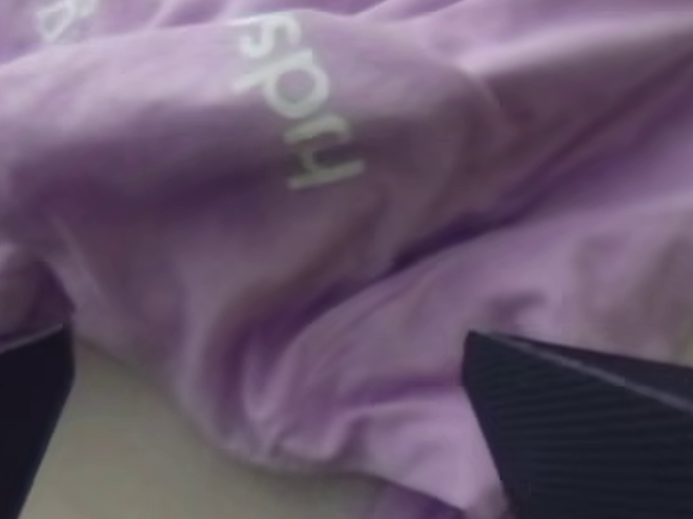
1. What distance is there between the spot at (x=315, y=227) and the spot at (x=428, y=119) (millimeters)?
36 millimeters.
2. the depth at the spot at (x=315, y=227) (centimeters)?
16 centimeters.
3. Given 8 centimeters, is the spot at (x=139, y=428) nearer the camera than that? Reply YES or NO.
NO.
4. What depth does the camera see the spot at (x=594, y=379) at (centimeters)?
8 centimeters.
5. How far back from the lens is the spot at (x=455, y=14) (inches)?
7 inches.
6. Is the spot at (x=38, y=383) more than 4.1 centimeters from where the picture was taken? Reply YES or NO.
YES.
